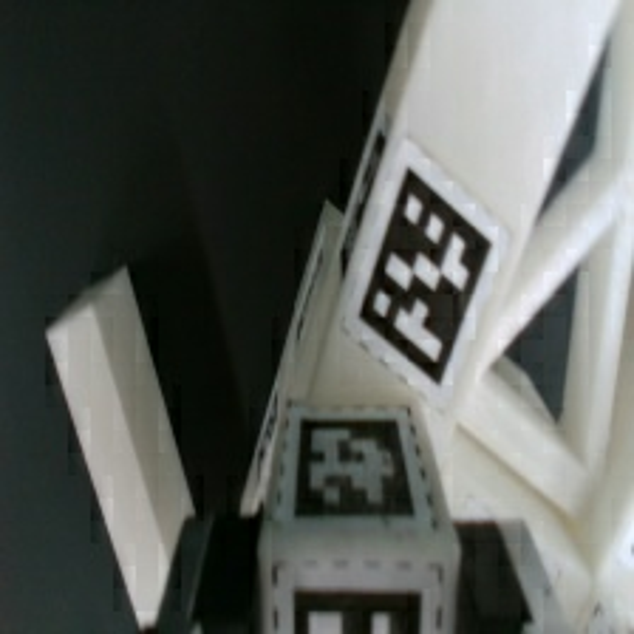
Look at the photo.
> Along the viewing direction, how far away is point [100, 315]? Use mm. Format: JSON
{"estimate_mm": 182}
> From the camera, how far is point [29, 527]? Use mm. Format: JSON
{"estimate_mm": 230}
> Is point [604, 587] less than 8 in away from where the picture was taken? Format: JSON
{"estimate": true}
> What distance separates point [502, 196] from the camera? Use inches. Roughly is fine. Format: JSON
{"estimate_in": 4}
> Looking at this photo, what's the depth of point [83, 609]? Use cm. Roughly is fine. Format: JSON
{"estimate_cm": 24}
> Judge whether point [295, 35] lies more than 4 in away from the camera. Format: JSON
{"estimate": true}
